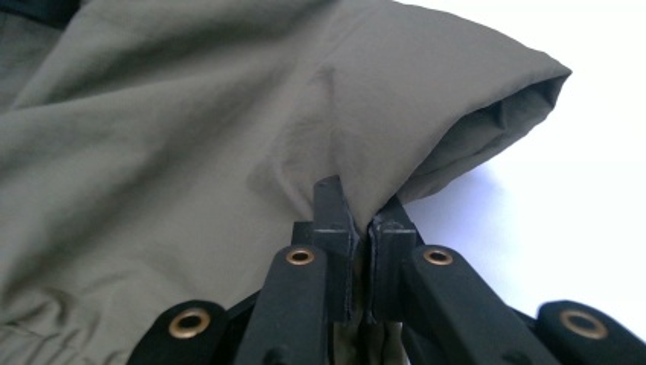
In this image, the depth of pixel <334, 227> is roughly 8 cm.
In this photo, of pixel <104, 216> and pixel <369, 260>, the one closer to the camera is pixel <369, 260>.
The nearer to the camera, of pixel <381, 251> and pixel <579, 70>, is pixel <381, 251>.
